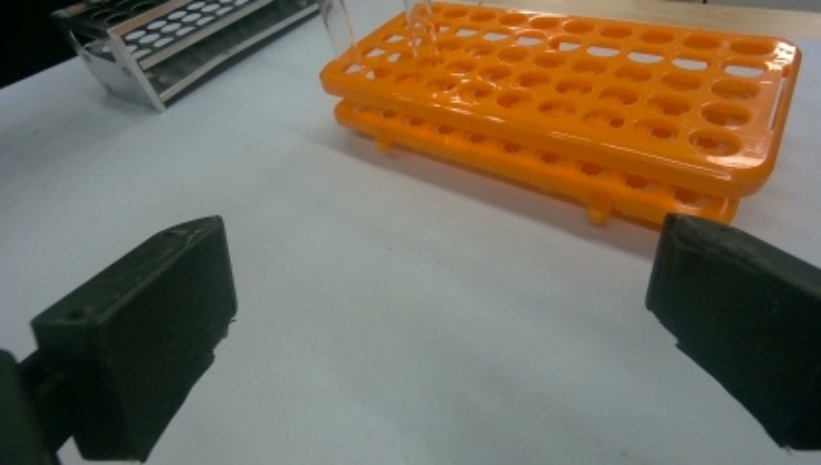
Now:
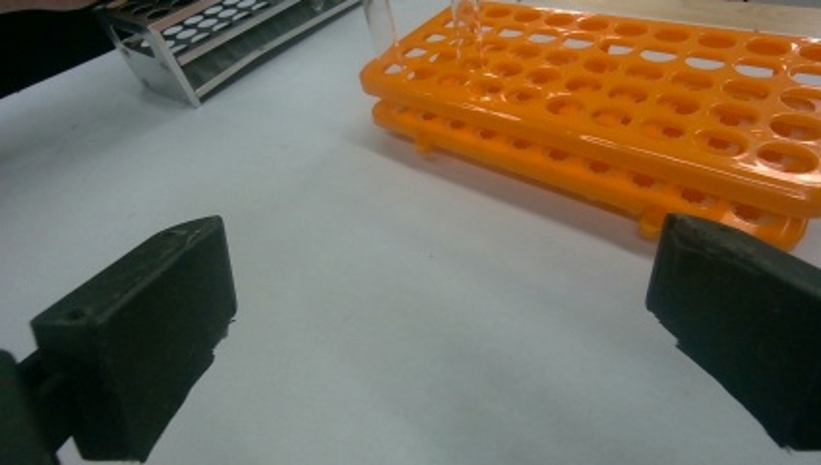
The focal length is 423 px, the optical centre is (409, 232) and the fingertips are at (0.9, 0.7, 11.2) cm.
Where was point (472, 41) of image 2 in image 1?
[428, 41]
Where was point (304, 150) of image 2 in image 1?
[268, 150]
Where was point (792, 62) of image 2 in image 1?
[724, 56]
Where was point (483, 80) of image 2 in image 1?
[440, 78]
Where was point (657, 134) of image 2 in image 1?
[602, 125]
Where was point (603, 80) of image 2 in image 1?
[551, 75]
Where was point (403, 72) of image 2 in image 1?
[362, 72]
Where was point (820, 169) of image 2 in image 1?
[742, 152]
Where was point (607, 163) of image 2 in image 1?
[557, 154]
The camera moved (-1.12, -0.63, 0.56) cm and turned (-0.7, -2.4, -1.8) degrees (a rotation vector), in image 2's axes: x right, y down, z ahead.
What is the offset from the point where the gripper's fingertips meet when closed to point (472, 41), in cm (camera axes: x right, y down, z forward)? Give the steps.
Same point in image 1: (428, 41)
Lens distortion: small
Without the rotation = (428, 41) rotated by (0.7, 2.4, 1.8) degrees = (452, 35)
Disparity in x = 452 - 472 = -20 px
Pixels from centre = 452 - 409 = 43 px
Depth = (focal length * move right - pixels from centre * move ahead) / disparity = (423 * (-1.12) - 43 * 0.56) / (-20) = (-473.76 - 24.08) / (-20) = -497.84 / (-20) = 24.9 cm
Right of the camera = (x - centre x) * depth / focal length = (472 - 409) * 24.9 / 423 = 3.7 cm
Down from the camera = (y - centre y) * depth / focal length = (41 - 232) * 24.9 / 423 = -11.2 cm
From the fingertips = (right, down, depth) - fingertips = (3.7, -11.2, 24.9) - (0.9, 0.7, 11.2) = (2.8, -11.9, 13.7) cm
Between the fingers? no
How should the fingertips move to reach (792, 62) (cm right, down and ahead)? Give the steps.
Same point in image 1: (724, 56)
Lens distortion: small
Without the rotation = (724, 56) rotated by (0.7, 2.4, 1.8) degrees = (760, 55)
Disparity in x = 760 - 792 = -32 px
Pixels from centre = 760 - 409 = 351 px
Depth = (focal length * move right - pixels from centre * move ahead) / disparity = (423 * (-1.12) - 351 * 0.56) / (-32) = (-473.76 - 196.56) / (-32) = -670.32 / (-32) = 20.9 cm
Right of the camera ≈ 19.1 cm
Down from the camera ≈ -8.5 cm
From the fingertips = (right, down, depth) - fingertips = (19.1, -8.5, 20.9) - (0.9, 0.7, 11.2) = (18.2, -9.2, 9.7) cm
Between the fingers? no
